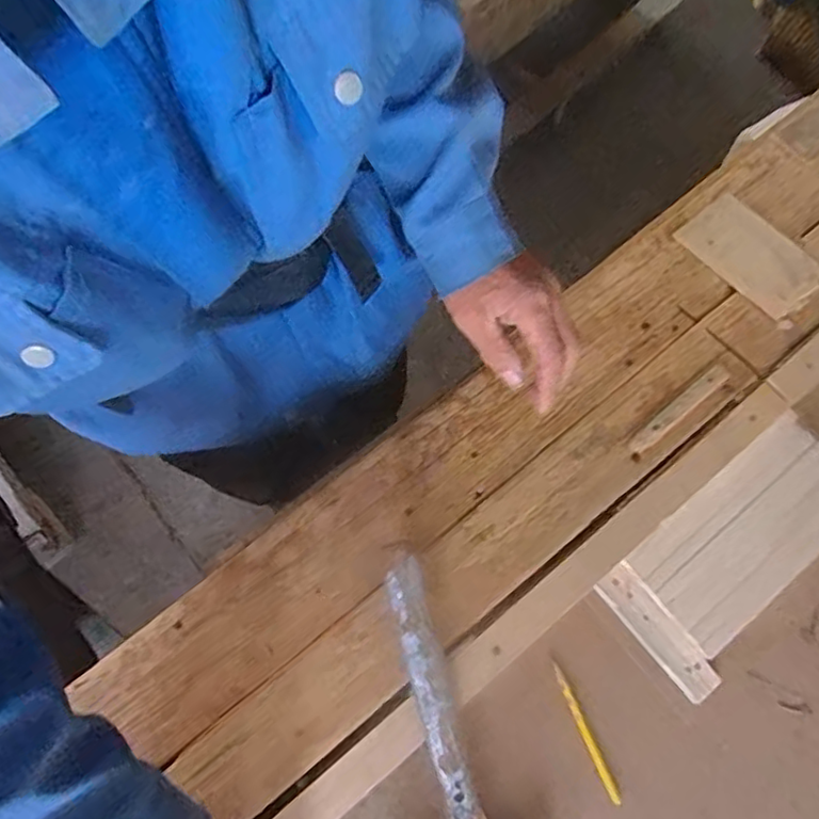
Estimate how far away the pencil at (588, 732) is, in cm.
54.2
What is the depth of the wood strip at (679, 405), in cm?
58.7
